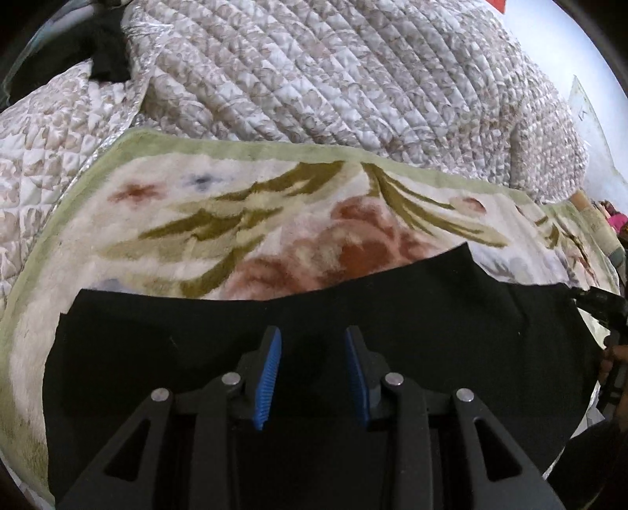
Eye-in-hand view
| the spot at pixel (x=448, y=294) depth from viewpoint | 166 millimetres |
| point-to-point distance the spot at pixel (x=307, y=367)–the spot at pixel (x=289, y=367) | 10 millimetres |
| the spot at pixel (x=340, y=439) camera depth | 100 millimetres |
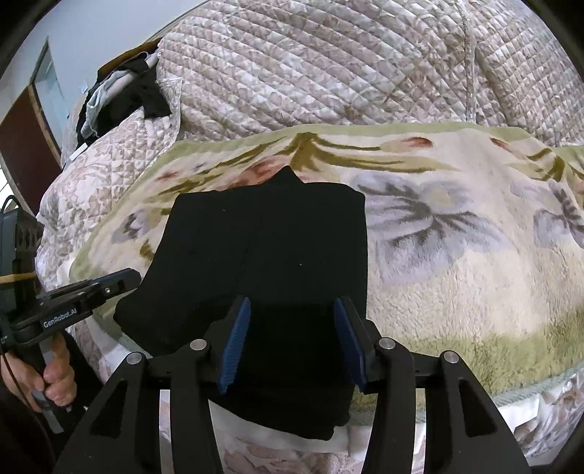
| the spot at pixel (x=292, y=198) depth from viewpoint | 203 millimetres |
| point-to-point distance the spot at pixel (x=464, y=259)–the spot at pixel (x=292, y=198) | 164 millimetres |
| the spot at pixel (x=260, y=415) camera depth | 95 millimetres |
